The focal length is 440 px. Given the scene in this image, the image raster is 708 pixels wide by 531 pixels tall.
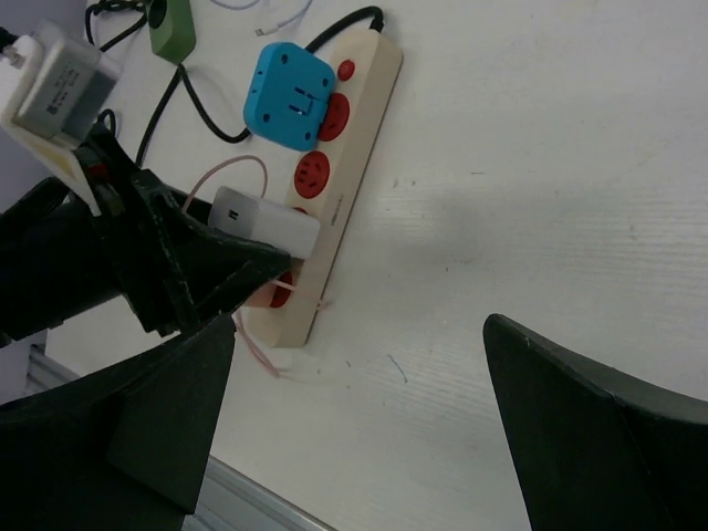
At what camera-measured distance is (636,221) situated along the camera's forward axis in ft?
0.752

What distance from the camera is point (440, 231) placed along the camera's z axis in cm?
29.6

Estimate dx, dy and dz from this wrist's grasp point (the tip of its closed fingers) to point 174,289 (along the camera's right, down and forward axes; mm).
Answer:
(-97, -9, 76)

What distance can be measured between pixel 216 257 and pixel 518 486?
0.222 metres

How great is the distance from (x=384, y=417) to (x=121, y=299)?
16.34 inches

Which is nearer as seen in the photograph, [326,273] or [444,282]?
[444,282]

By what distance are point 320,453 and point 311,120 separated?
0.256 metres

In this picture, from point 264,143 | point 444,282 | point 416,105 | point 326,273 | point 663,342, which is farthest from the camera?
point 264,143

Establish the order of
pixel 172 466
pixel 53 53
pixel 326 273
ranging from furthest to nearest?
pixel 326 273, pixel 53 53, pixel 172 466

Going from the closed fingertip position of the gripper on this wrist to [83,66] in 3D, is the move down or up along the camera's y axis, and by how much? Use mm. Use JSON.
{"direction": "up", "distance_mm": 98}

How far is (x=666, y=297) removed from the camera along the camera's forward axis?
8.62 inches

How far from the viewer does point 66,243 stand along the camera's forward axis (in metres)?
0.206

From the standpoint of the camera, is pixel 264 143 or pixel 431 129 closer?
pixel 431 129

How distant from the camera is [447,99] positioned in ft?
0.984

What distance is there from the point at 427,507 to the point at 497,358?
0.652 ft

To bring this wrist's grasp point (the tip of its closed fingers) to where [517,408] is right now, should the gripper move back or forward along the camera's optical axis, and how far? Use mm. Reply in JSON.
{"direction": "back", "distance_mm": 30}

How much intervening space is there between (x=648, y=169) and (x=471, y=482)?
0.209m

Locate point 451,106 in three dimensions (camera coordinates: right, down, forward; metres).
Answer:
(0.061, -0.114, 0.297)

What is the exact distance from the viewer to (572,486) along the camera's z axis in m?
0.089

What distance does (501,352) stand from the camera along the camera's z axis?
0.435 ft

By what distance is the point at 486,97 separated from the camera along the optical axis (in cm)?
28.3

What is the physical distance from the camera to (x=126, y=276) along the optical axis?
0.216 metres

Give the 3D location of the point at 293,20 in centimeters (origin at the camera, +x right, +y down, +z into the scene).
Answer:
(-6.4, -23.3, 39.9)

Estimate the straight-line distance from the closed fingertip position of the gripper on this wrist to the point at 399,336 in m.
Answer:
0.165

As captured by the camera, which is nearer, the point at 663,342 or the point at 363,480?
the point at 663,342

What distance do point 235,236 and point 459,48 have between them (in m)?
0.198

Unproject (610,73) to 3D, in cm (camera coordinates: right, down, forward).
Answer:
(13.9, -11.2, 24.1)
